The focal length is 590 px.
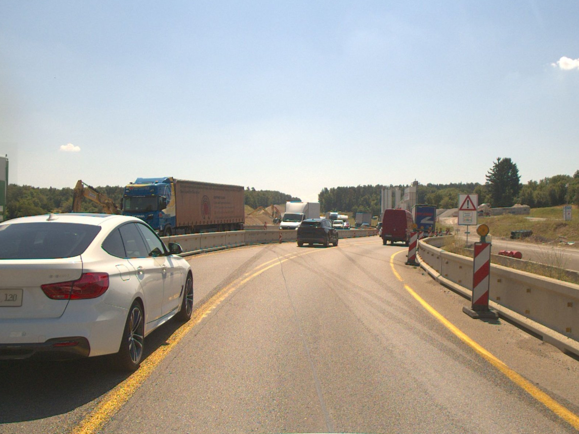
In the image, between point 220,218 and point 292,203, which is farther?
point 292,203

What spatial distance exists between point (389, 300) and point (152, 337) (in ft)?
20.2

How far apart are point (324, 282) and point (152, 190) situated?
76.5 ft

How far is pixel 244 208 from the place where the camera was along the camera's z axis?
50748mm

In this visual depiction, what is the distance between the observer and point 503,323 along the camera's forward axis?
9.45 m

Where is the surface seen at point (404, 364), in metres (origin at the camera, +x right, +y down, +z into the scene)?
(1.27, 1.56, 6.54)

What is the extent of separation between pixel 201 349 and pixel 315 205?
48.5m

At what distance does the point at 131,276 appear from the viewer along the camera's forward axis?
5743mm

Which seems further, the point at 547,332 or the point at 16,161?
the point at 16,161

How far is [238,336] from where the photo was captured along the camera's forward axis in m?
8.01

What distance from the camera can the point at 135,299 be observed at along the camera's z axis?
5.69 metres

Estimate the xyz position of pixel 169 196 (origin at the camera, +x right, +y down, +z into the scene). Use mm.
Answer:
(-7420, -1208, 36607)

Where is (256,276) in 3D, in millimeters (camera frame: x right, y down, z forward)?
(-891, 1525, 15997)

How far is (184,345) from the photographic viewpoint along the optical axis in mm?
7253

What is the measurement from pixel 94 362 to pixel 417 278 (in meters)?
12.8

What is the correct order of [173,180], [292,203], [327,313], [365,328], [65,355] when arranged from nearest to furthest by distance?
[65,355], [365,328], [327,313], [173,180], [292,203]

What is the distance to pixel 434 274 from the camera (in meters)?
17.6

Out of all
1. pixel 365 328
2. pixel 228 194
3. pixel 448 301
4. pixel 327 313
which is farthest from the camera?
pixel 228 194

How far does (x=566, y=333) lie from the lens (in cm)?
749

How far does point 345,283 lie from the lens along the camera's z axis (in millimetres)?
14529

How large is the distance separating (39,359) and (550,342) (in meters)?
6.29

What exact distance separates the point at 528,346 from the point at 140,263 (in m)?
4.92

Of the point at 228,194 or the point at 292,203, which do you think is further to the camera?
the point at 292,203
